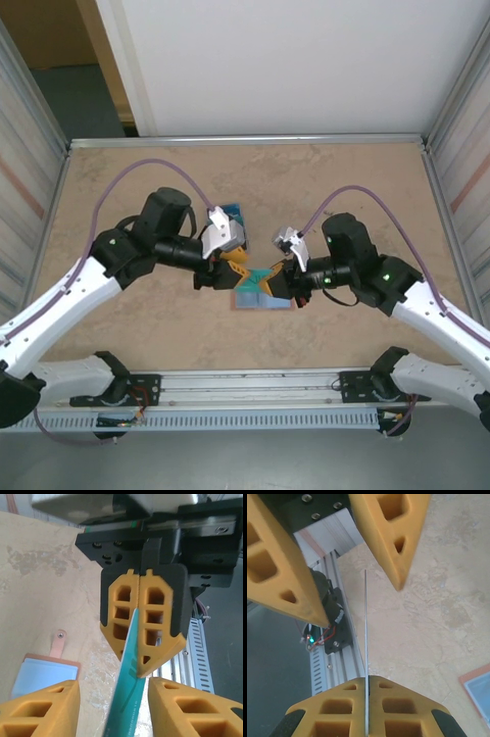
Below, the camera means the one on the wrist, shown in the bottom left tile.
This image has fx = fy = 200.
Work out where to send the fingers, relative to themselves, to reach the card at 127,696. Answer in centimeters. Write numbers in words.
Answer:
Right by one centimetre, down by two centimetres and forward by one centimetre.
